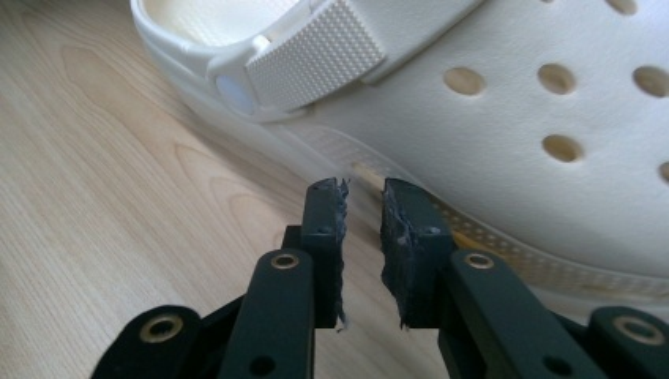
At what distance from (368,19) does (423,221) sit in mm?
44

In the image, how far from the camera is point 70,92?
206mm

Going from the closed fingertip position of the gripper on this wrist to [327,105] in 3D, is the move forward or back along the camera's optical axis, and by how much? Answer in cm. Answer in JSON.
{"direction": "back", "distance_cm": 2.2}

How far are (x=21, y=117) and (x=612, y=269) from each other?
291mm

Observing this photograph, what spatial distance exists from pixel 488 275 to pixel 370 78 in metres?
0.05

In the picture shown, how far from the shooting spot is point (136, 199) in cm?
16.9

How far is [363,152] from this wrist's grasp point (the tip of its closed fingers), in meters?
0.02

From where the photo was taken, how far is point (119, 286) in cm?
15.4

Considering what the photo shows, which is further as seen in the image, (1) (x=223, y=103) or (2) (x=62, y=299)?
(2) (x=62, y=299)

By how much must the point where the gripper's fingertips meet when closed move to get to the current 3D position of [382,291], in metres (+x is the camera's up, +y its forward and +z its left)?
(-0.033, 0.022, -0.010)

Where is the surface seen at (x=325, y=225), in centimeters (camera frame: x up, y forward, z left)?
(-0.8, 7.7, 0.2)

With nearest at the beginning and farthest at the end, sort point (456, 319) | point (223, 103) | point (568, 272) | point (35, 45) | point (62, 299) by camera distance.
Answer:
point (456, 319)
point (568, 272)
point (223, 103)
point (62, 299)
point (35, 45)

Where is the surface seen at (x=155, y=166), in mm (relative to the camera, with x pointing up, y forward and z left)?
(11, 175, 91)

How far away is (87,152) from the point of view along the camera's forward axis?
0.610ft

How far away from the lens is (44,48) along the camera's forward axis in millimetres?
225

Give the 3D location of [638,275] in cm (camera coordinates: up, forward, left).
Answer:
(-2.1, 8.4, -7.5)

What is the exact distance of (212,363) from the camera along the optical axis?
0.196 feet

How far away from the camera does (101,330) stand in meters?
0.15

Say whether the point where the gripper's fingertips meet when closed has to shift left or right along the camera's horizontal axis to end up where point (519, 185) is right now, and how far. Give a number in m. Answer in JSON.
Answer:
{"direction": "right", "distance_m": 0.036}

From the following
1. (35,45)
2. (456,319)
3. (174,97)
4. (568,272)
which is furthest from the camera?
(35,45)

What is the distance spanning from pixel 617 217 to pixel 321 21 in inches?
3.16

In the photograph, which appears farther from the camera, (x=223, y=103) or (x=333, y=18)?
(x=223, y=103)

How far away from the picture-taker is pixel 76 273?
160mm

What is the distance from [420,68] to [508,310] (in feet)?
0.17

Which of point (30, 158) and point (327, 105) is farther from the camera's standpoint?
point (30, 158)

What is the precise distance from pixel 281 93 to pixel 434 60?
39mm

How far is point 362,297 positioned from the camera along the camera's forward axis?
13.4cm
